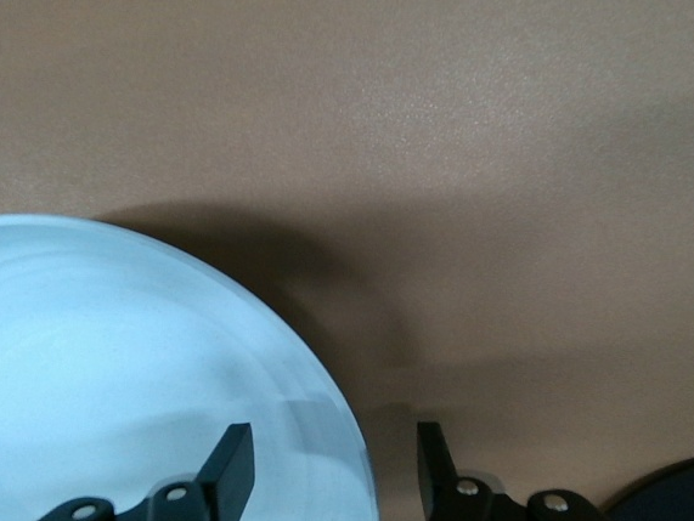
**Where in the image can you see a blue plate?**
<120, 381>

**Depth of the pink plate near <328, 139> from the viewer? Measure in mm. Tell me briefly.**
I'd need a view that shows the pink plate, and this one doesn't.

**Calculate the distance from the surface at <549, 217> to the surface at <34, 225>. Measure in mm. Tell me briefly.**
157 millimetres

